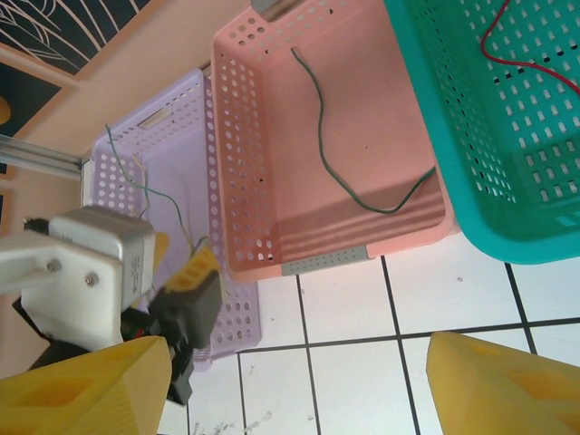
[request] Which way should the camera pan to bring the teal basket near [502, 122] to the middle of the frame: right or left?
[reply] Right
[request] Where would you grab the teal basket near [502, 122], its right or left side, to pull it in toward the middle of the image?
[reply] Left
